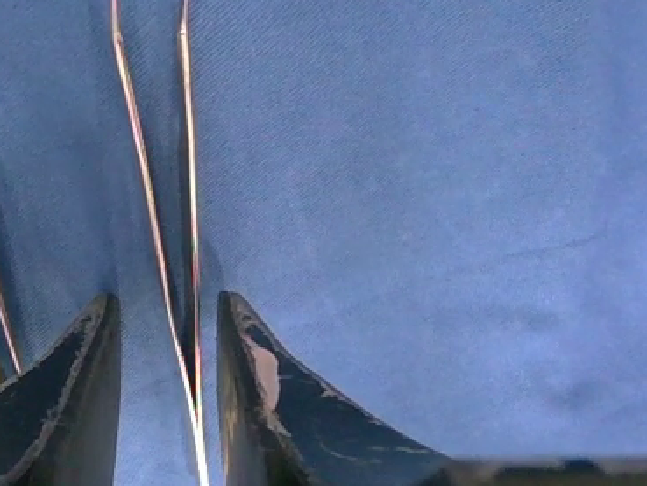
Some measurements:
Q1. Pixel <97, 178> is how far from the camera in centimeters?
A1. 12.9

Q2. Pixel <172, 241> is how far from the camera in centimeters?
A2. 14.1

Q3. Pixel <632, 14> is how far from the camera in centimeters?
A3. 15.9

Q4. Pixel <93, 13> is how far from the camera in centimeters?
A4. 11.5

Q5. Pixel <146, 378> is how far from the camera in centimeters?
A5. 15.4

Q6. Pixel <284, 48> is how far from the camera in centimeters?
A6. 13.2

